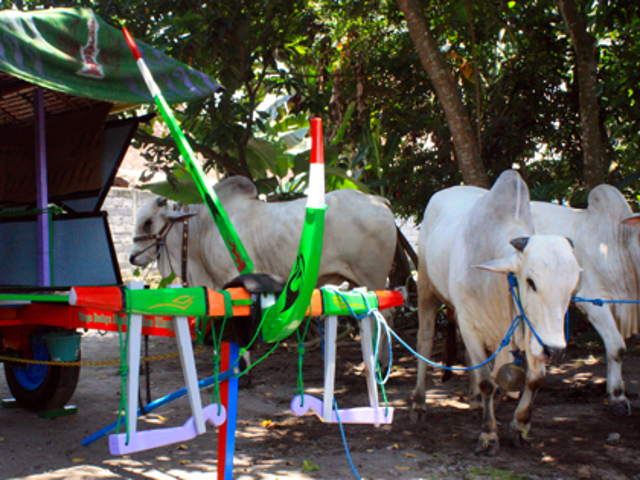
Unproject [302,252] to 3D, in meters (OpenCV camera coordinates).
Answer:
(-0.07, 0.05, 3.07)

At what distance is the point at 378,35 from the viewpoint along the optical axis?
31.9 ft

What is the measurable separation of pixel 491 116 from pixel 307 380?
424 cm

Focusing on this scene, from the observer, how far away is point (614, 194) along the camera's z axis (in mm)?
6048

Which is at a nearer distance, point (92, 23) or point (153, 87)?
point (153, 87)

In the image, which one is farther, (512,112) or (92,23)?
(512,112)

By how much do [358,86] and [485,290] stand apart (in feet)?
19.3

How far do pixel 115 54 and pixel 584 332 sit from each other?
5453 mm

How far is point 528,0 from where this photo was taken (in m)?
8.66

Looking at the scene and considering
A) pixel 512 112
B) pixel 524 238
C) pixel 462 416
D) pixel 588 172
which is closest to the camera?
pixel 524 238

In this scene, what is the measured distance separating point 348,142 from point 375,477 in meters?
6.36

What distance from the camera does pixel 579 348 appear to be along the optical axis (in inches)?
314

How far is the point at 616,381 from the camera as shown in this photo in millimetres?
5518

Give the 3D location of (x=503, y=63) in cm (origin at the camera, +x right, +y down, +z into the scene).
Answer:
(227, -219, 954)

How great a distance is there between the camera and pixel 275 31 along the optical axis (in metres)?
8.12

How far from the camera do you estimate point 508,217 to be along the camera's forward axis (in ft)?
15.3

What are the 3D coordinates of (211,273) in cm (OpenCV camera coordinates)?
(-109, 34, 737)

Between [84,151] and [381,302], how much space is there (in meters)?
2.78

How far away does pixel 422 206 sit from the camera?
30.2ft

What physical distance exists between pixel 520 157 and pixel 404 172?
54.5 inches

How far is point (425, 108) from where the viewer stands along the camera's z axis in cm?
959

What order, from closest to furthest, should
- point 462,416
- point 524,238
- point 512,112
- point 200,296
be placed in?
point 200,296, point 524,238, point 462,416, point 512,112

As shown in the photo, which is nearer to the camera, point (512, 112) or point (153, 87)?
point (153, 87)
